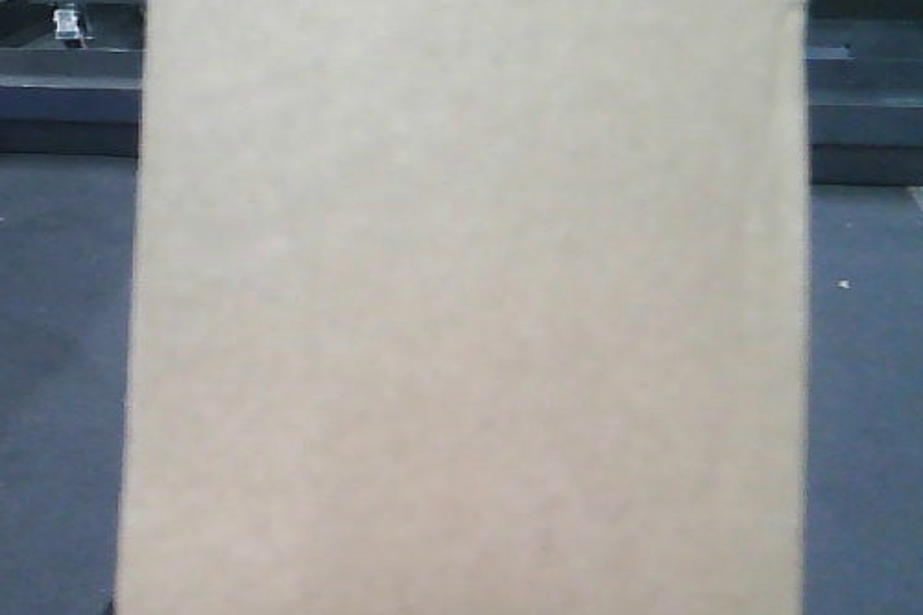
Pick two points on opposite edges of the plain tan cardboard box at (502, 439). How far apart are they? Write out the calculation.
Physical span ≈ 5.6 cm
Opposite edges: (126, 439), (803, 439)
Apparent span = 803 - 126 = 677 px
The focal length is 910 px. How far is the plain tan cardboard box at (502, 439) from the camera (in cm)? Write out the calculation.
Distance = focal length × physical span / apparent span = 910 × 5.6 / 677 = 7.5 cm
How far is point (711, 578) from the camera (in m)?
0.074
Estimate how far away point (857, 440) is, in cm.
60.2
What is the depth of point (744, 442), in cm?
7.4
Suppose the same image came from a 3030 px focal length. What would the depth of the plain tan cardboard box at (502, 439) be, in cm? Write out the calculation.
Distance = focal length × physical span / apparent span = 3030 × 5.6 / 677 = 25.1 cm
